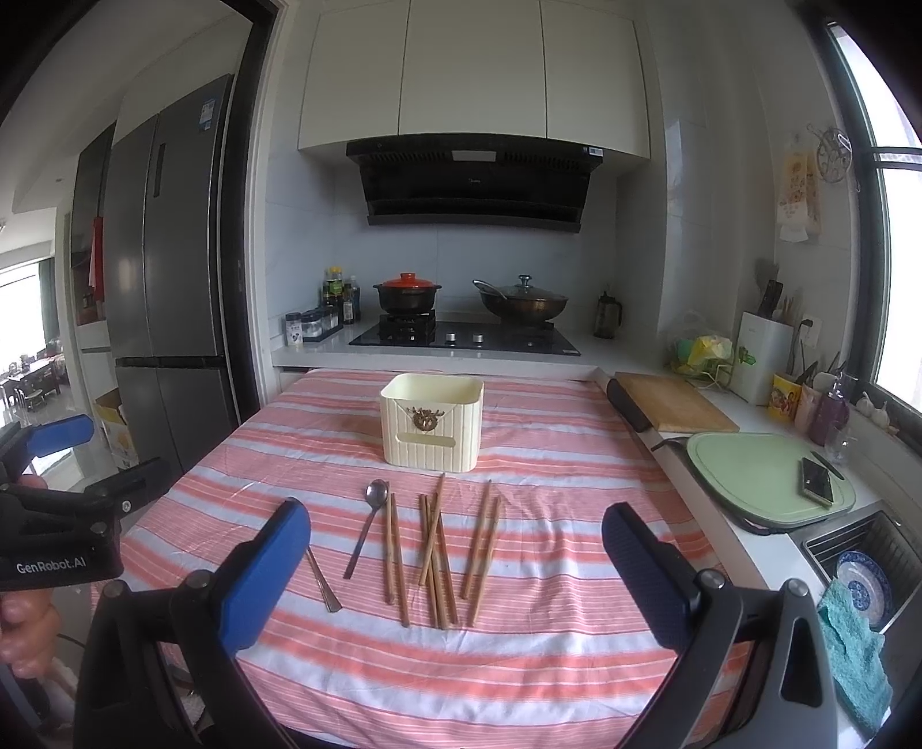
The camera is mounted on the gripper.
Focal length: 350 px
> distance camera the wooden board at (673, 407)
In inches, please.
26 in.
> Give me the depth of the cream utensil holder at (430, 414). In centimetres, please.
54 cm.
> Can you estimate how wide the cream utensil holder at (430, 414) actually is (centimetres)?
16 cm.
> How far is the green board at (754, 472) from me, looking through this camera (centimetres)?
42 cm.
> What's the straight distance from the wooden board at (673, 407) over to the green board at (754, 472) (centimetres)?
26 cm.
